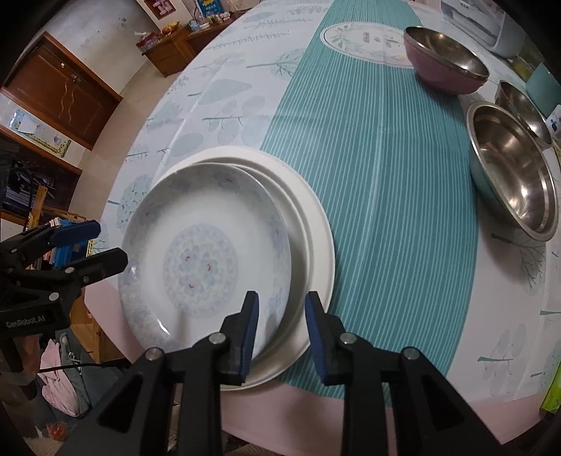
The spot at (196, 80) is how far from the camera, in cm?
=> 27 centimeters
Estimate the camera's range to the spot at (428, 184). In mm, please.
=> 157 millimeters
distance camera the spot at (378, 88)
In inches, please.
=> 7 inches
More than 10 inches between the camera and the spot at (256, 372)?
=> Nope
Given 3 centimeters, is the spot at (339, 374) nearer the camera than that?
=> Nope
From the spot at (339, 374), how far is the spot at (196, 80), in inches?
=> 17 inches
